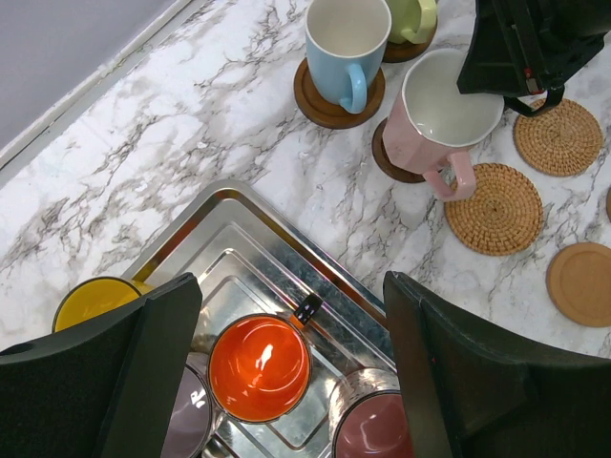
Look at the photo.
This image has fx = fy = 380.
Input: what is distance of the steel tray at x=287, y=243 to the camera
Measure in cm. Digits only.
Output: 41.7
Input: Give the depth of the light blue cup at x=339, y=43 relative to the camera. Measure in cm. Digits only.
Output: 41.8
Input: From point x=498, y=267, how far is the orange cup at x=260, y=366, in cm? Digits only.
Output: 27.4
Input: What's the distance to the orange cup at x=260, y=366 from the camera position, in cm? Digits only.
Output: 35.9
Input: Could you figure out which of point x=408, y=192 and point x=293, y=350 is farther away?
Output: point x=408, y=192
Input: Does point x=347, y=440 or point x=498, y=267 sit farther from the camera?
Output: point x=498, y=267
